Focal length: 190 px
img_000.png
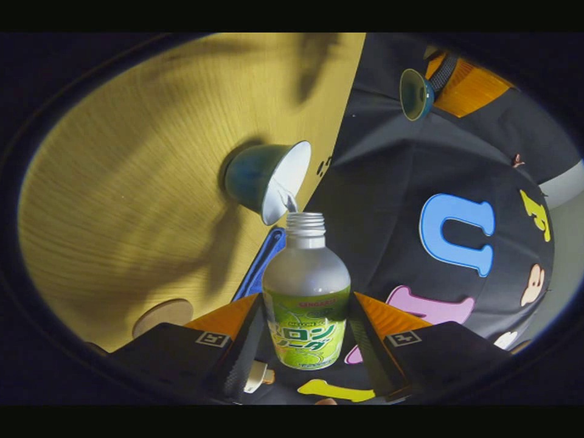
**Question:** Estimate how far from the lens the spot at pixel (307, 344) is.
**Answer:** 103 mm

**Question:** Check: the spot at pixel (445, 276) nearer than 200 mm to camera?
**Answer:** no

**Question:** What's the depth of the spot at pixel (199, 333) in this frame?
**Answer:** 66 mm

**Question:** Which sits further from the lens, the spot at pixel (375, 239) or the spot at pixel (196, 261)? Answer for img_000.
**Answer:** the spot at pixel (375, 239)

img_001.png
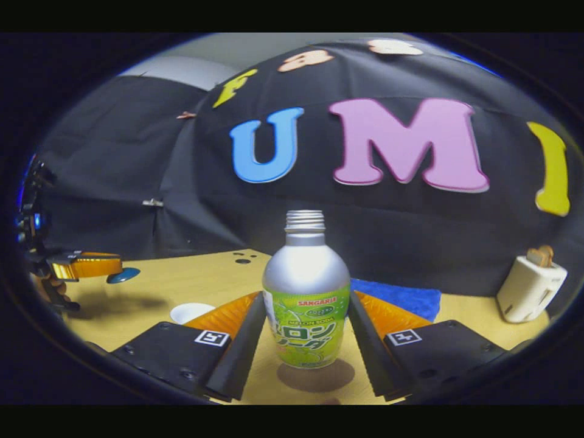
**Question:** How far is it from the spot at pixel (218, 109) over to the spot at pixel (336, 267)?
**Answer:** 813 mm

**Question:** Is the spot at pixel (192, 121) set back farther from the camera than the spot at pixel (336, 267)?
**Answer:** yes

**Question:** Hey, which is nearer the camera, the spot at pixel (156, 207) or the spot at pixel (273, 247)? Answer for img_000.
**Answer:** the spot at pixel (156, 207)

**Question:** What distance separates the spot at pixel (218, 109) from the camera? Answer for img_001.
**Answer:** 577 mm

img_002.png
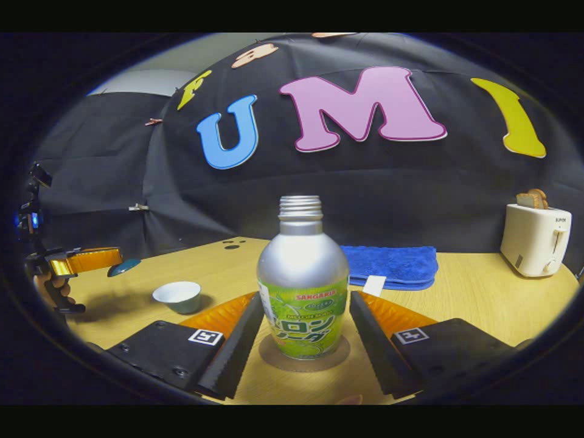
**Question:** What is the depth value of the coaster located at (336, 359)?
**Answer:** 121 mm

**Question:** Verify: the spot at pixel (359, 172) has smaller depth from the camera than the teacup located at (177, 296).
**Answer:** no

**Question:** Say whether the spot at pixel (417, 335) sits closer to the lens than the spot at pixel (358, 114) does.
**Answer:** yes

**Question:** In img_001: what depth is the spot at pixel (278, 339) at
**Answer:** 116 mm

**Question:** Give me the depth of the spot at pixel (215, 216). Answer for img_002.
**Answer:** 692 mm

